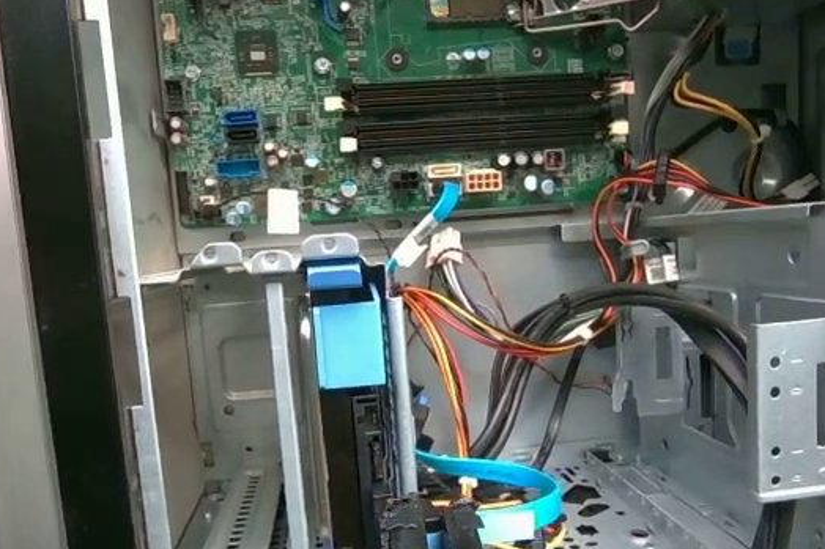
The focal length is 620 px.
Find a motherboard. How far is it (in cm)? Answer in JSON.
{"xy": [351, 65], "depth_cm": 32.4}
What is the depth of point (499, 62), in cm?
33.2
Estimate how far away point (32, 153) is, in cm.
16.6
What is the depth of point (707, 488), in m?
0.299
